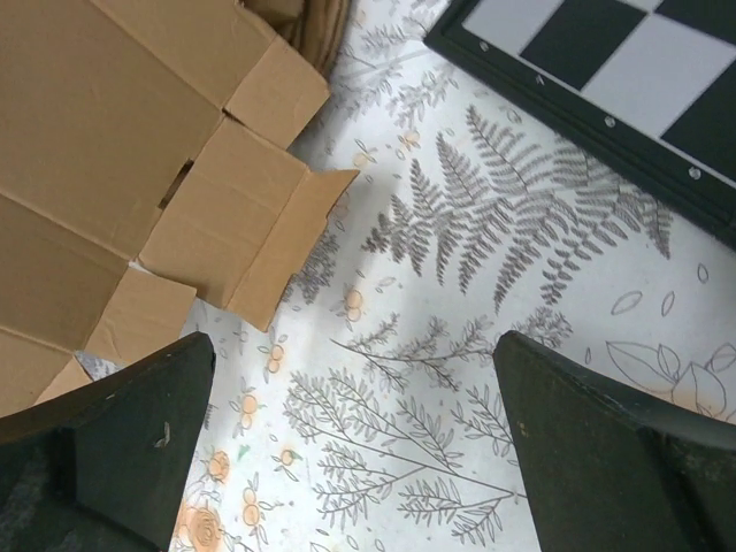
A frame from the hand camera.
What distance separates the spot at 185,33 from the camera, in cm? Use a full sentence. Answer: The distance from the camera to the spot at 185,33 is 21.8 cm.
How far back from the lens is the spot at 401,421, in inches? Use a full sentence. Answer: In this image, the depth of the spot at 401,421 is roughly 9.2 in.
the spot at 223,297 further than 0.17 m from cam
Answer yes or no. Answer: Yes
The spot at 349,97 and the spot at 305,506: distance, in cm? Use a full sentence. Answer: Taking depth into account, the spot at 349,97 and the spot at 305,506 are 23.1 cm apart.
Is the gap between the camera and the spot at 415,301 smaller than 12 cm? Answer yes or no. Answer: No
